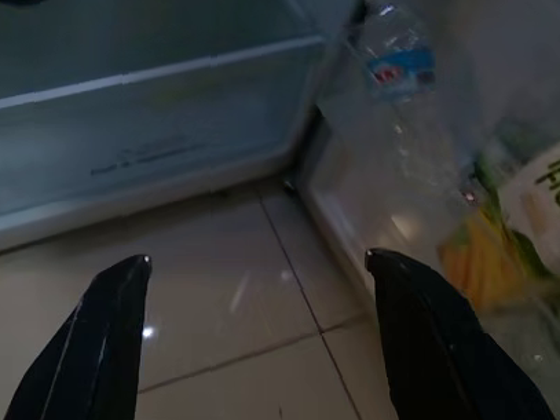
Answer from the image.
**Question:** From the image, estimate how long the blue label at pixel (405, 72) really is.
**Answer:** 4.8cm or so.

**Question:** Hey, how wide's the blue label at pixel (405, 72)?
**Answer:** Looks like 3.3cm.

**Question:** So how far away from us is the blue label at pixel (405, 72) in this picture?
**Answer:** I'd estimate 42.2cm.

